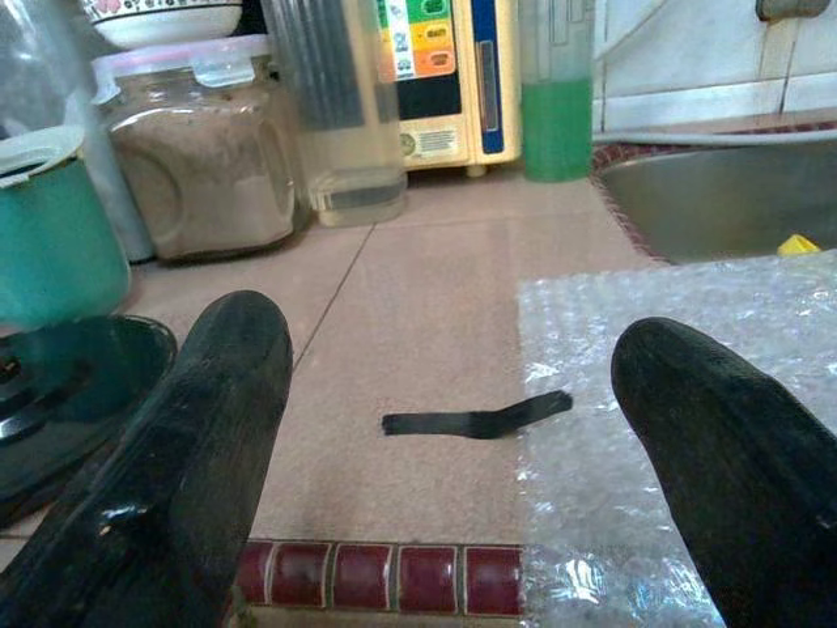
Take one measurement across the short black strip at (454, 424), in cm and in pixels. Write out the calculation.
Real size ≈ 7.5 cm
Endpoints: (385, 434), (570, 408)
Size in the image = √((570 - 385)² + (434 - 408)²) = 187 px
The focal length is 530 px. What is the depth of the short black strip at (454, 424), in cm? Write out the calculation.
Distance = focal length × real size / size in the image = 530 × 7.5 / 187 = 21.3 cm
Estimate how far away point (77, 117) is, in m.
0.38
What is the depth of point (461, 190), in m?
0.50
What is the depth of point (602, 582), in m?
0.14
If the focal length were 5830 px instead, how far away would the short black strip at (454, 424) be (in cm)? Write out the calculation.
Distance = focal length × real size / size in the image = 5830 × 7.5 / 187 = 233.8 cm
